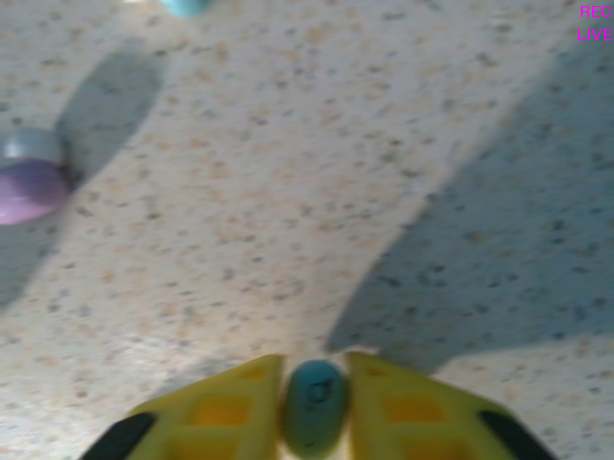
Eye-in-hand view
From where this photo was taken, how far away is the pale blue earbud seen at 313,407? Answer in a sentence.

The depth of the pale blue earbud seen at 313,407 is 8.0 centimeters.

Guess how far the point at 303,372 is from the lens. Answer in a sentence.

The camera is separated from the point at 303,372 by 8.6 centimeters.

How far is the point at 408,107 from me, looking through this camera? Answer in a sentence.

Looking through the camera, the point at 408,107 is about 8.9 centimeters away.

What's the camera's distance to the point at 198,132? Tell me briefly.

The depth at the point at 198,132 is 9.7 centimeters.

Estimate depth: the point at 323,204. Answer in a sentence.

Along the camera's viewing axis, the point at 323,204 is 9.4 centimeters out.

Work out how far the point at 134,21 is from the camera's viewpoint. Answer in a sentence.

The camera sees the point at 134,21 at a depth of 9.7 centimeters.

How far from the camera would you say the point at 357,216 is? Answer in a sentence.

The camera sees the point at 357,216 at a depth of 9.3 centimeters.

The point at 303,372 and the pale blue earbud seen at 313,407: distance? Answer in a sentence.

The point at 303,372 and the pale blue earbud seen at 313,407 are 0.8 centimeters apart.

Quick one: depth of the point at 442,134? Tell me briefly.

The depth of the point at 442,134 is 8.8 centimeters.

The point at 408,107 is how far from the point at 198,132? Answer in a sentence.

The point at 198,132 and the point at 408,107 sit about 5.3 centimeters from each other.

